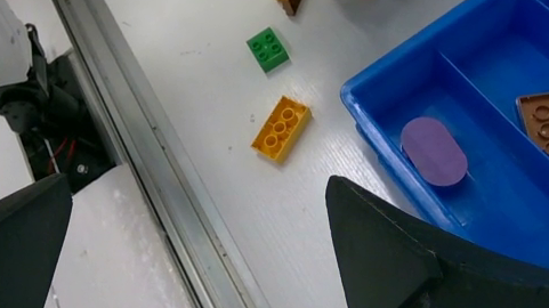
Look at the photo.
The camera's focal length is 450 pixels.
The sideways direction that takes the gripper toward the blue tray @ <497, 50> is right.
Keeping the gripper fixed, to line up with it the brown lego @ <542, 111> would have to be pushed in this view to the left.
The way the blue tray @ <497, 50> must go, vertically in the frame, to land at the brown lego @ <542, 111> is down.
